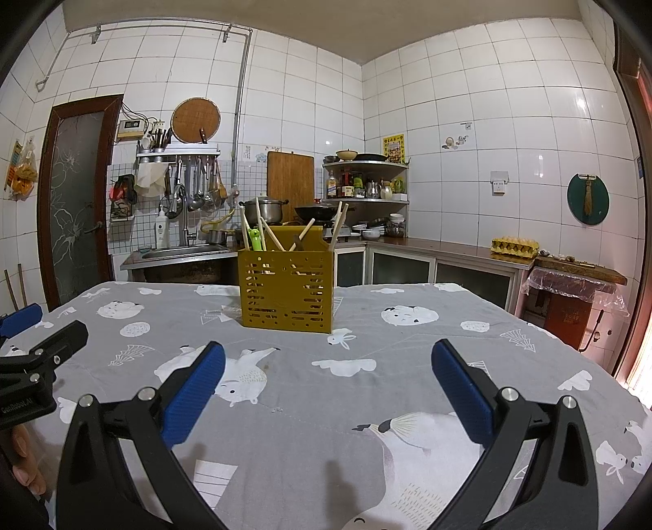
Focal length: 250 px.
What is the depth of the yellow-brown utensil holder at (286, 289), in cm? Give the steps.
Physical span ≈ 15.4 cm
Edge pixels: (239, 284), (333, 285)
Apparent span = √((333 - 239)² + (285 - 284)²) = 94 px
Depth = focal length · physical span / apparent span = 250 · 15.4 / 94 = 41.0 cm
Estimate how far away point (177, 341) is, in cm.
33.2
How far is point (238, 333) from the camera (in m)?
0.378
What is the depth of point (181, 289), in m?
0.566
